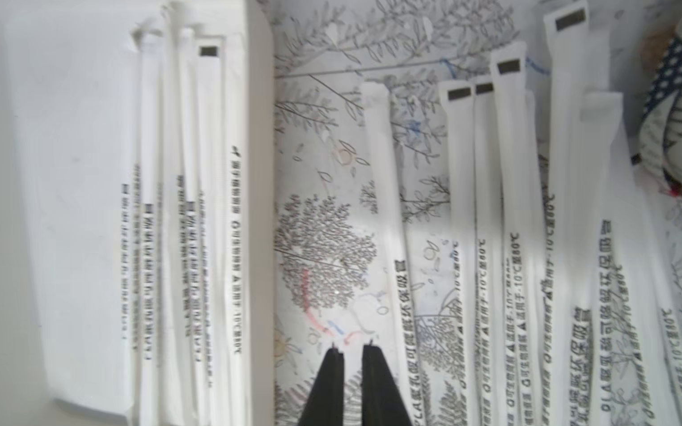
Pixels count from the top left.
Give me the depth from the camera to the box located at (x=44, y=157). 18.8 cm
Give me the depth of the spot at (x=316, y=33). 14.4 cm
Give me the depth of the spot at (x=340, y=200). 15.9 cm
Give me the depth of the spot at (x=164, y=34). 15.5 cm
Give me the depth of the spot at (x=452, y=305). 15.8 cm
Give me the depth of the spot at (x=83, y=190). 18.7 cm
